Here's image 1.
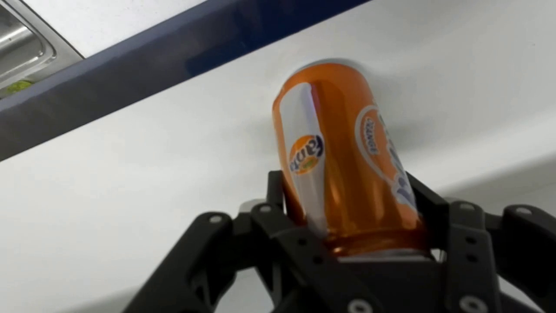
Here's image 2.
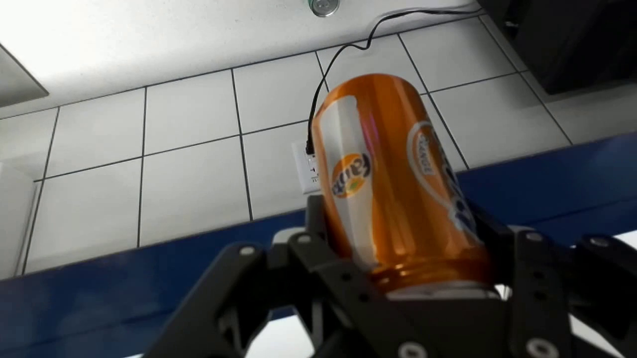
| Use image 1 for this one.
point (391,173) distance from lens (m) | 0.135 |
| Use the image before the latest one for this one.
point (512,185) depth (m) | 0.339 |
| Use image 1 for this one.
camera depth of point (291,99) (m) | 0.163 |
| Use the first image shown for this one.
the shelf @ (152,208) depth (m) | 0.244 |
